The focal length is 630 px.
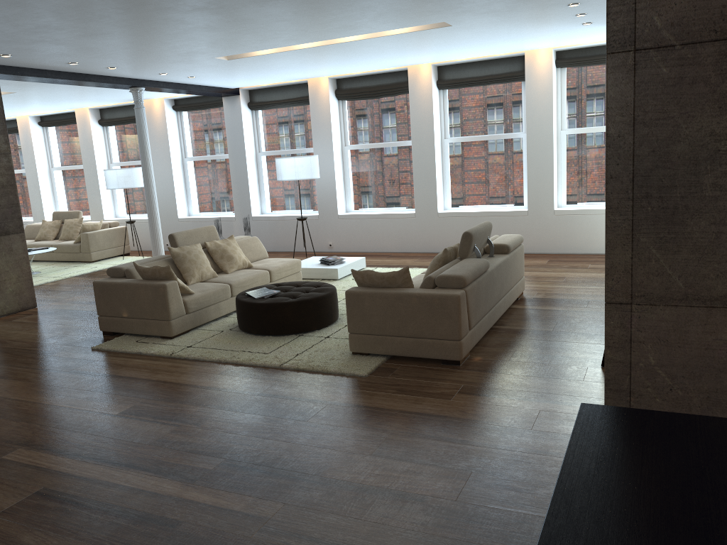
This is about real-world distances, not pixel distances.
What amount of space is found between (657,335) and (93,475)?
3084 millimetres

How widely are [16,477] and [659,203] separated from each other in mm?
3685

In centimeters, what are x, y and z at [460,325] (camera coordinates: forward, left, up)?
(492, -76, -41)

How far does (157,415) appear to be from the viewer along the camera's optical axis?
4.42m

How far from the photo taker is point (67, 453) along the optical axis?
392 cm

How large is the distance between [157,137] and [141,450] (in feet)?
32.0

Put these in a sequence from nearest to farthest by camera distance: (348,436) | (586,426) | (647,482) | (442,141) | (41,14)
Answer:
(647,482)
(586,426)
(348,436)
(41,14)
(442,141)

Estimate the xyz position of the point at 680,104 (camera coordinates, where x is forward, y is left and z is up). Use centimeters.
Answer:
(240, -121, 64)

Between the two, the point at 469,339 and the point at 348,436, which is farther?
the point at 469,339

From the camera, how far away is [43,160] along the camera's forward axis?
1424cm

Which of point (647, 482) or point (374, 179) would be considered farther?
point (374, 179)

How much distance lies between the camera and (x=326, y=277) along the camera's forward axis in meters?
8.70

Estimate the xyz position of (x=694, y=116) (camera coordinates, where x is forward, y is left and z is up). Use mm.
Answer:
(2387, -1256, 594)

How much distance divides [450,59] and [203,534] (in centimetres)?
814

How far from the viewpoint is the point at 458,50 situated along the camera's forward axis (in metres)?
8.55

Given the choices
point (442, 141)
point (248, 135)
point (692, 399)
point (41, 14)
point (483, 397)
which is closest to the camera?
point (692, 399)

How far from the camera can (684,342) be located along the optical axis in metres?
2.56

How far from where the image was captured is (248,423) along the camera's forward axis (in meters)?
4.19

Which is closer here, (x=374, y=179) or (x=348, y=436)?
(x=348, y=436)

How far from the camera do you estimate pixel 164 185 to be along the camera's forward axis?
12621 mm

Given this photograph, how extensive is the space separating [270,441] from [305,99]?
27.3ft

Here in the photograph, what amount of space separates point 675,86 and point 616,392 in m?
1.27

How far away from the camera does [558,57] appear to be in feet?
30.6
